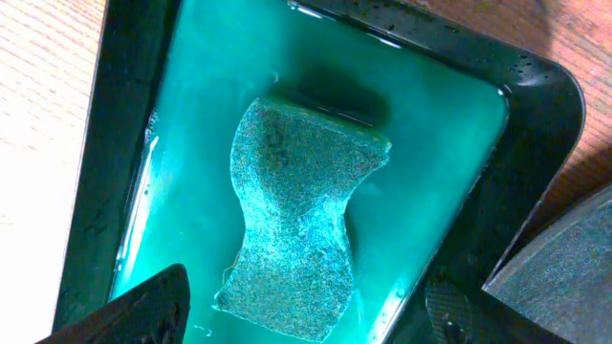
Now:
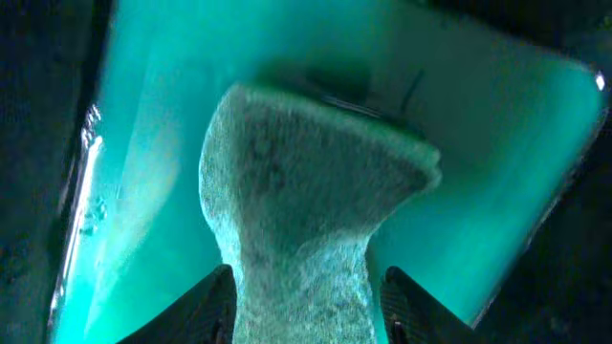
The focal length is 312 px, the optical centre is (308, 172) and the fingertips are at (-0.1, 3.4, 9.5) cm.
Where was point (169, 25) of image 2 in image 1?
[207, 55]
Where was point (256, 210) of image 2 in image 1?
[269, 181]
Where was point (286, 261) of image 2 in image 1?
[289, 215]
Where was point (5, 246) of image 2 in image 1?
[98, 206]
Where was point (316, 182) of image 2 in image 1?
[309, 162]
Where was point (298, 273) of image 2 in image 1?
[297, 224]
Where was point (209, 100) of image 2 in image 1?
[235, 107]
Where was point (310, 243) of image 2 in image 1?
[305, 203]
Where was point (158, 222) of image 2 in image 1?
[195, 188]
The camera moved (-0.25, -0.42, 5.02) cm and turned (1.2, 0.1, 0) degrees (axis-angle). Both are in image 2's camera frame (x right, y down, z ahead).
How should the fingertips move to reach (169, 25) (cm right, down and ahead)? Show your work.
Same point in image 1: (207, 55)
Lens distortion: small
With the camera's turn undone = (207, 55) rotated by (-1.2, -0.1, 0) degrees = (207, 62)
Shift in x = 207 - 169 = 38 px
Pixels from centre = 207 - 308 = -101 px
Depth = (focal length * move right - pixels from centre * move ahead) / shift = (312 * (-0.25) - (-101) * 5.02) / 38 = (-78 - (-507.02)) / 38 = 429.02 / 38 = 11.3 cm
Right of the camera = (x - centre x) * depth / focal length = (169 - 308) * 11.3 / 312 = -5.0 cm
Down from the camera = (y - centre y) * depth / focal length = (25 - 172) * 11.3 / 312 = -5.3 cm
Offset = (right, down, depth) - fingertips = (-5.0, -5.3, 11.3) - (-0.1, 3.4, 9.5) = (-4.9, -8.7, 1.8) cm
Between the fingers? no
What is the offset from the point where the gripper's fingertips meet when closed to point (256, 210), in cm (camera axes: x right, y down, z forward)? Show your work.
Same point in image 1: (269, 181)
Lens distortion: small
With the camera's turn undone = (269, 181) rotated by (-1.2, -0.1, 0) degrees = (268, 188)
Shift in y = 188 - 210 = -22 px
Pixels from centre = 188 - 172 = 16 px
Depth = (focal length * move down - pixels from centre * move ahead) / shift = (312 * (-0.42) - 16 * 5.02) / (-22) = (-131.04 - 80.32) / (-22) = -211.36 / (-22) = 9.6 cm
Right of the camera = (x - centre x) * depth / focal length = (256 - 308) * 9.6 / 312 = -1.6 cm
Down from the camera = (y - centre y) * depth / focal length = (210 - 172) * 9.6 / 312 = 1.2 cm
Offset = (right, down, depth) - fingertips = (-1.6, 1.2, 9.6) - (-0.1, 3.4, 9.5) = (-1.5, -2.2, 0.1) cm
Between the fingers? no
